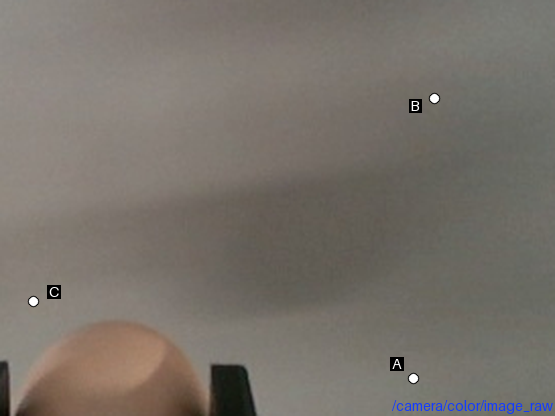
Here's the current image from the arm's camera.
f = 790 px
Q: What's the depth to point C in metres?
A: 0.273 m
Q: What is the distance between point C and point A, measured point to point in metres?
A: 0.143 m
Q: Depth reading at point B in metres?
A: 0.267 m
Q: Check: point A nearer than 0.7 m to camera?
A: Yes
